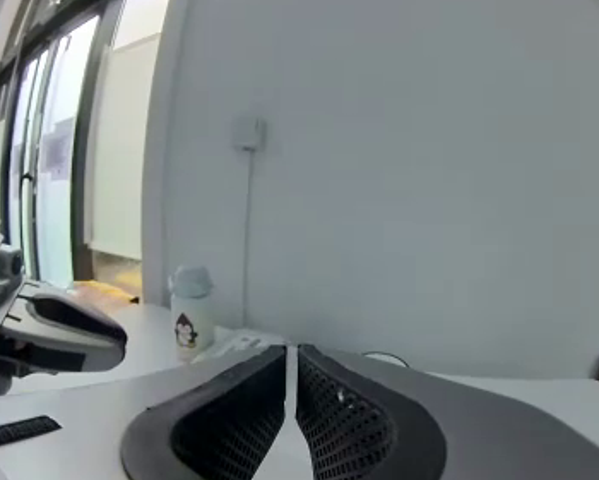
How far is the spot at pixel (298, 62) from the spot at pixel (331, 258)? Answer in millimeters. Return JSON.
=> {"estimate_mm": 513}
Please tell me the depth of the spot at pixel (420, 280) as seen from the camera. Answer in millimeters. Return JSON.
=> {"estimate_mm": 577}
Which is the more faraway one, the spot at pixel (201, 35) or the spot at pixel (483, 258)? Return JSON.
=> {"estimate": "spot at pixel (201, 35)"}
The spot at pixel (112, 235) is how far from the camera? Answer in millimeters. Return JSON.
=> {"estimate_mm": 1293}
